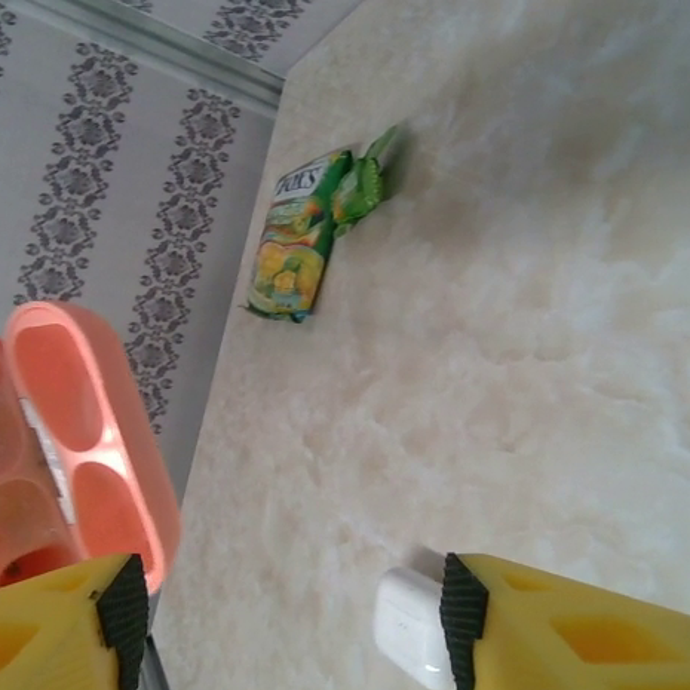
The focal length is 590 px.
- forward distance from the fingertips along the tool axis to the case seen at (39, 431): 3.4 cm
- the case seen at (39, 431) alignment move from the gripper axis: 5.3 cm to the left; 0.7 cm up
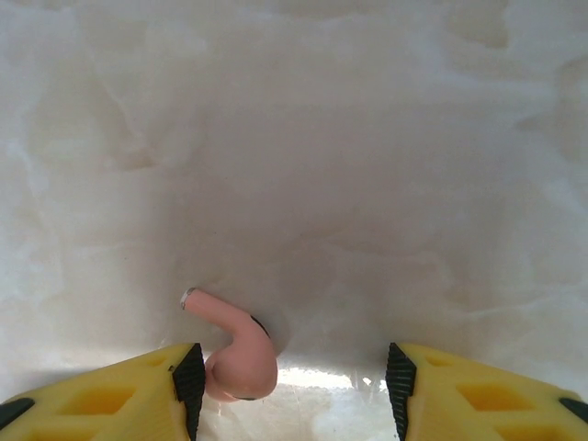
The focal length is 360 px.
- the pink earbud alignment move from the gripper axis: 1.5 cm to the left; 0.3 cm up
